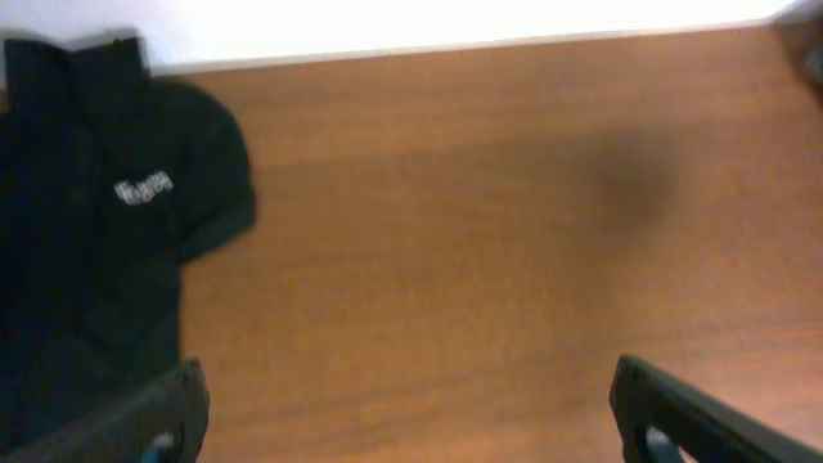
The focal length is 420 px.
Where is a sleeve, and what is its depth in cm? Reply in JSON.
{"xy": [215, 192], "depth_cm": 40.5}
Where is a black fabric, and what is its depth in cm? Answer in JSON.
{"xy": [126, 194], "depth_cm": 40.0}
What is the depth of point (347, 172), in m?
0.436
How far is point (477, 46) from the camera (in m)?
0.520
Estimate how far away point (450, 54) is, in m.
0.513
